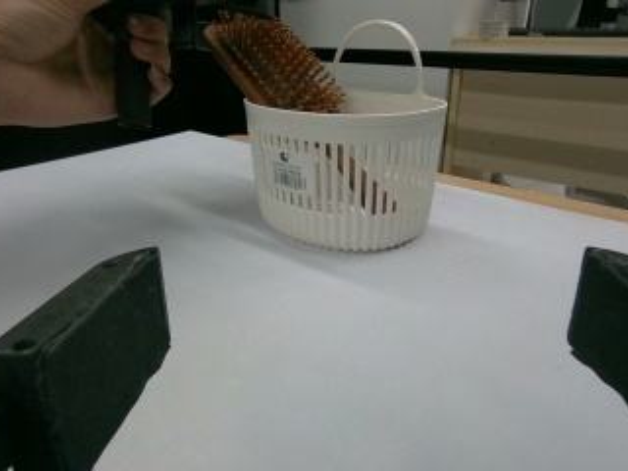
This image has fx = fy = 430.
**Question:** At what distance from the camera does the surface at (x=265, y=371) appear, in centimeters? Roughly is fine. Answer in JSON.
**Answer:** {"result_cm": 21}

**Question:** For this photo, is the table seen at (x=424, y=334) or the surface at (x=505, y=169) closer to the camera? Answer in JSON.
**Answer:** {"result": "table seen at (x=424, y=334)"}

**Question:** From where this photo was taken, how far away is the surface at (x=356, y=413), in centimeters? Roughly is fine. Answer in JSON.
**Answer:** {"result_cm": 19}

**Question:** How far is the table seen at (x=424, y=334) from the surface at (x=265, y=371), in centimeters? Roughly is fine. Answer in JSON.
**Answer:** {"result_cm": 9}

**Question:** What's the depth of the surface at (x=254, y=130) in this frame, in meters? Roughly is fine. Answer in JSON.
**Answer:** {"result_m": 0.32}

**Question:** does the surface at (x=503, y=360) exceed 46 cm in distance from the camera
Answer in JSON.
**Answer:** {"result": false}

